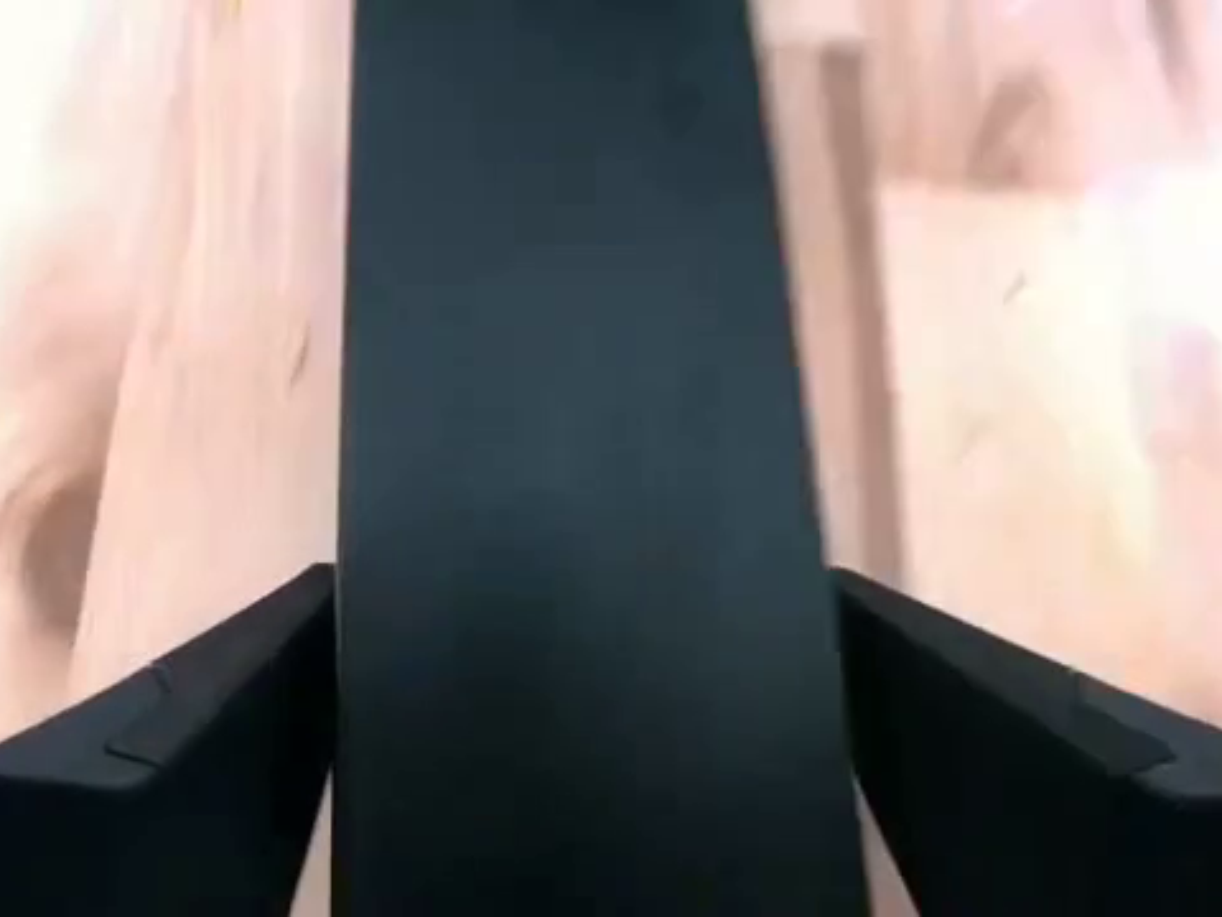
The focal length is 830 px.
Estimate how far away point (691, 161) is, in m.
0.102
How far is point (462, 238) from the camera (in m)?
0.097
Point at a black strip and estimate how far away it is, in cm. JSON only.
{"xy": [596, 767], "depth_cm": 8.0}
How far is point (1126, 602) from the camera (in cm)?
14.0
